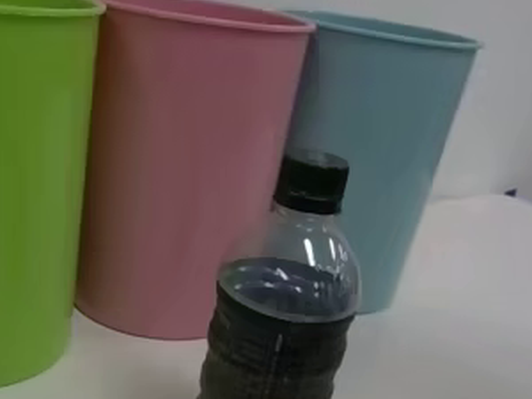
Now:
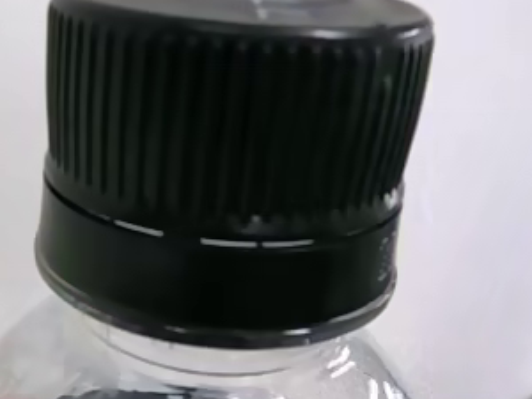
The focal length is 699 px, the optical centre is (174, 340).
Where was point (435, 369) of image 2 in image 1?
out of view
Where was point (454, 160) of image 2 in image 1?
out of view
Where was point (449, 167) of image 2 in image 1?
out of view
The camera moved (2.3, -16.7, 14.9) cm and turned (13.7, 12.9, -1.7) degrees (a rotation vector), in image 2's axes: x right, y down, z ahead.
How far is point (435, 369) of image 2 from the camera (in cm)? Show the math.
In image 1: out of view, so can't triangulate
Depth by eye ≈ 97.1 cm
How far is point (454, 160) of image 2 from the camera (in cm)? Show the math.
In image 1: out of view, so can't triangulate
Depth by eye ≈ 81.7 cm
